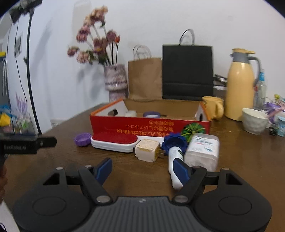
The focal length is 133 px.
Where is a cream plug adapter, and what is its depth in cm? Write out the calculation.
Pixel: (148, 150)
Opposite edges: (135, 147), (164, 153)
Span in the image = √((164 − 135)² + (153 − 147)²) = 30 px
True span ≈ 6.3 cm
Depth = focal length × true span / span in the image = 133 × 6.3 / 30 = 27.9 cm
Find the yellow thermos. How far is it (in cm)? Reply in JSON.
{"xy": [241, 86], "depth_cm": 39.7}
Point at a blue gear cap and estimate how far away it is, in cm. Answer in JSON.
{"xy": [175, 142], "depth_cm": 26.6}
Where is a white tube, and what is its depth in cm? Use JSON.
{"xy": [174, 153], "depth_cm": 24.8}
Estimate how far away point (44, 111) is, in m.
1.17
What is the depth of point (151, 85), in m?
0.67
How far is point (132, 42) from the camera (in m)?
0.67
